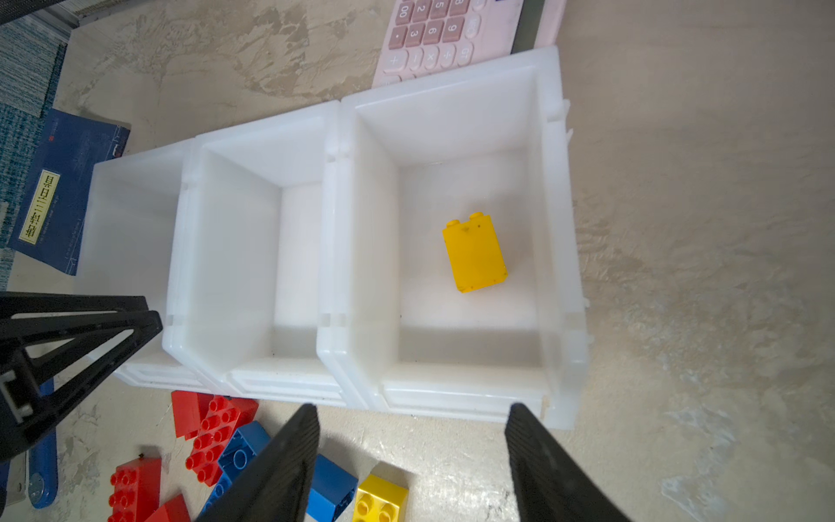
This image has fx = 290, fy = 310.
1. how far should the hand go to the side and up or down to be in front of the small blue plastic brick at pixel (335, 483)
5.5 cm left, 14.5 cm down
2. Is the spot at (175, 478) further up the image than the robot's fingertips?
no
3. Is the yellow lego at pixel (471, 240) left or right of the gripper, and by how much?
3.9 cm right
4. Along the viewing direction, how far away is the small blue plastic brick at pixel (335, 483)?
roughly 21.2 cm
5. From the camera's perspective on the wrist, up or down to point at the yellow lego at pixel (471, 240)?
up
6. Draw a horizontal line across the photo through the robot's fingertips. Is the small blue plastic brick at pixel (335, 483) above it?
no
